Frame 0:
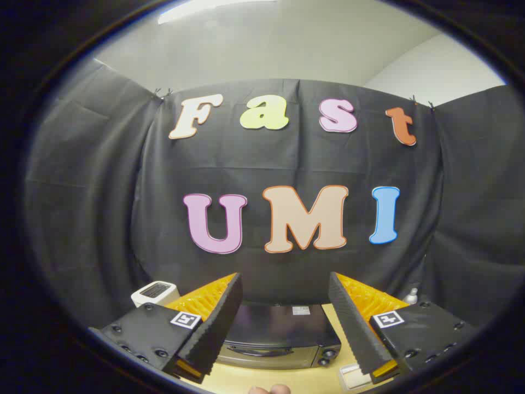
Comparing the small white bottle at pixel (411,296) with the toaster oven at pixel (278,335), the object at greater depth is the small white bottle.
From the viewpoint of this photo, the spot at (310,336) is 29.8 centimeters away.
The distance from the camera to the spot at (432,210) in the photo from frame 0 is 68.9 centimeters.
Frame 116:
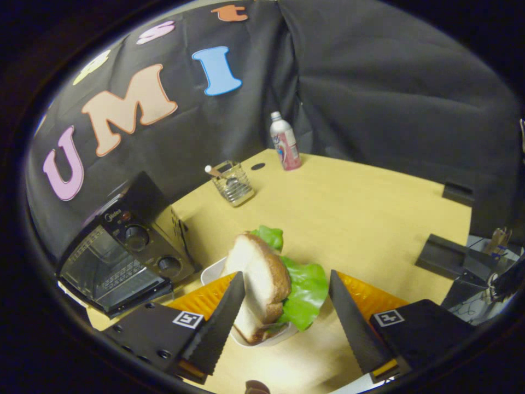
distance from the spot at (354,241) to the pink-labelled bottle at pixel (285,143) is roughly 35.8 centimeters
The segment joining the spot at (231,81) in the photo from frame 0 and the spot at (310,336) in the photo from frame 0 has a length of 135.0 centimeters.
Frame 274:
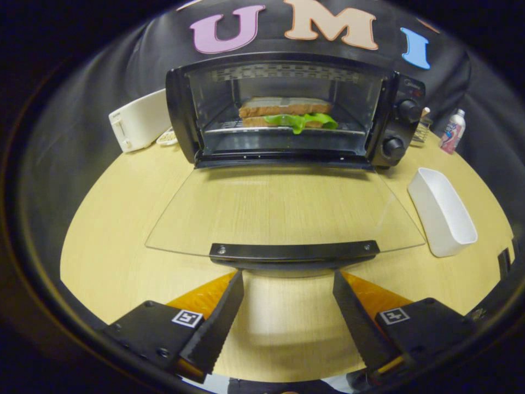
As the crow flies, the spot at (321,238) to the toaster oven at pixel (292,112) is 17.4 centimeters.
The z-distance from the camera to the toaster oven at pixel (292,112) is 19.6 centimeters.
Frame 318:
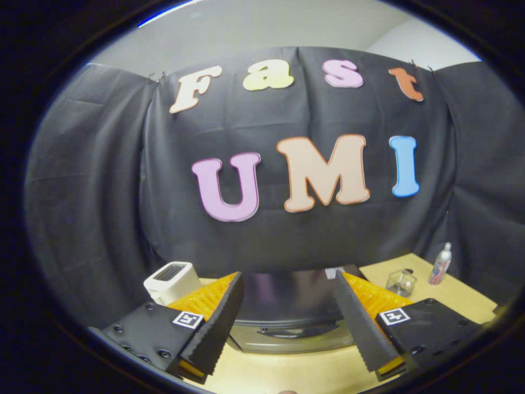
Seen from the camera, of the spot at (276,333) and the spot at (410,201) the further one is the spot at (410,201).
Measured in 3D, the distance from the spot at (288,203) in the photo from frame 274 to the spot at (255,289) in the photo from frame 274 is 12.2 centimeters.
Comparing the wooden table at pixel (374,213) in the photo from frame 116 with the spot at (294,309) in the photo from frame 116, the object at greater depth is the wooden table at pixel (374,213) in the photo from frame 116.
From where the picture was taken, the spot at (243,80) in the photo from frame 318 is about 67.9 centimeters away.
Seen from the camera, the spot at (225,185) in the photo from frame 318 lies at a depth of 70.7 centimeters.
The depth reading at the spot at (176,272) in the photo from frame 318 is 51.5 centimeters.
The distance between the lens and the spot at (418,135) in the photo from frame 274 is 32.3 centimeters.
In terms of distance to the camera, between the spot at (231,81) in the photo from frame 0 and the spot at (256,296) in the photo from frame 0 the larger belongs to the spot at (231,81) in the photo from frame 0.
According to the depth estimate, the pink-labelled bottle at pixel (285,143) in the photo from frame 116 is 47.8 centimeters from the camera.
